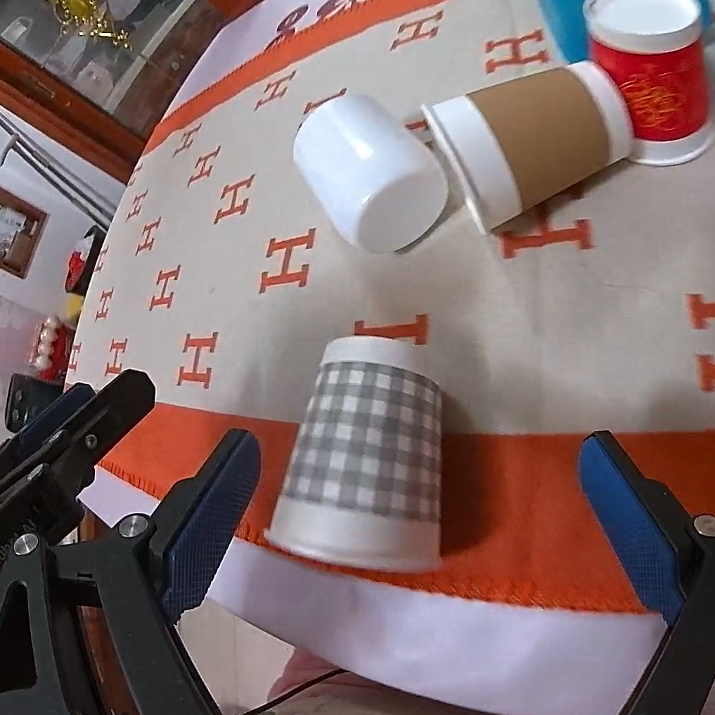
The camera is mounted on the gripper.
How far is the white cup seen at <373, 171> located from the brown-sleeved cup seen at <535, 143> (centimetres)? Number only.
8.0
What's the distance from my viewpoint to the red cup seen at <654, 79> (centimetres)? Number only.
14.5
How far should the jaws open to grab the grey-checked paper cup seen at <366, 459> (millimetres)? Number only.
57
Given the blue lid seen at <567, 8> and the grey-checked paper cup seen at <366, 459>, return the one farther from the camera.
blue lid
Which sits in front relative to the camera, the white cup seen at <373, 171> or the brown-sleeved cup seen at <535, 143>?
brown-sleeved cup
